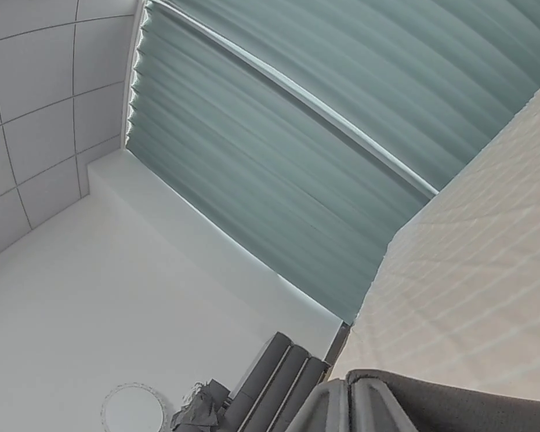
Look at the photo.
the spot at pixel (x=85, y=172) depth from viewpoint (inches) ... 115
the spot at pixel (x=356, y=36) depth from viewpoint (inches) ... 57
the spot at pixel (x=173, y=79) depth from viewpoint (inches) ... 92
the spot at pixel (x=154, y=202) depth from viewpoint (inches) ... 113
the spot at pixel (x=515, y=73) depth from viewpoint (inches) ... 43
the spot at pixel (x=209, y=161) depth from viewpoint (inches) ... 101
